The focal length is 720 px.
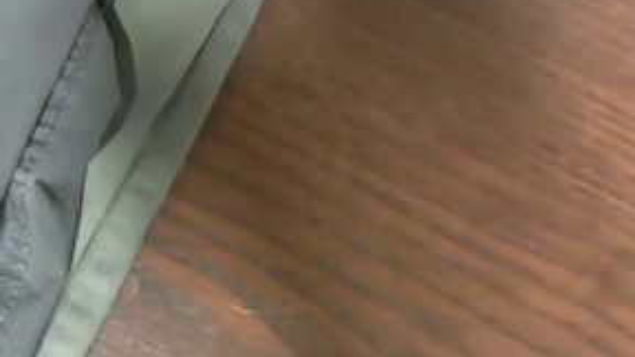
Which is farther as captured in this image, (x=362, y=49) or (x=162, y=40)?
(x=362, y=49)

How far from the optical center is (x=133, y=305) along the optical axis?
0.24 meters

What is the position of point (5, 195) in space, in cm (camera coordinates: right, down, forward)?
(-9.5, 0.5, 20.9)

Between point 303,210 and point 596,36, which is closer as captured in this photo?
point 303,210

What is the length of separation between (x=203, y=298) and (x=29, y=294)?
57 mm

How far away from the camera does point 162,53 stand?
0.24m

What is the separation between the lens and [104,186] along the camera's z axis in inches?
9.05

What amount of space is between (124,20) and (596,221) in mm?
186

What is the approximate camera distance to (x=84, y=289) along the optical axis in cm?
22.8

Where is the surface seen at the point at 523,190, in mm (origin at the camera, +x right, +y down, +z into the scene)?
(75, 4, 272)

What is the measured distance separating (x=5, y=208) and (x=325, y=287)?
11.0cm

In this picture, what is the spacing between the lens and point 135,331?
0.24 metres

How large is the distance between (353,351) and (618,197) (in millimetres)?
116

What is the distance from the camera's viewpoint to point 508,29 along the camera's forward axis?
280 millimetres

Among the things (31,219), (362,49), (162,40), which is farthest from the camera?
(362,49)

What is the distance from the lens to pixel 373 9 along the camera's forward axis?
271mm

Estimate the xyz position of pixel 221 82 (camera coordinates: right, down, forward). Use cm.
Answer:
(-3.5, -3.4, 25.3)

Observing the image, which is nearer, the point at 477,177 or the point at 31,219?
the point at 31,219

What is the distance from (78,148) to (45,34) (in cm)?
3.7

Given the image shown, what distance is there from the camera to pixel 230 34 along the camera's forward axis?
0.25 meters

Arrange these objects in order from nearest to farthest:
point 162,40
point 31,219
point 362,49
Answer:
point 31,219
point 162,40
point 362,49

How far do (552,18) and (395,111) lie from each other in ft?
0.24

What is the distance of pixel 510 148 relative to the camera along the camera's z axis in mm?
273
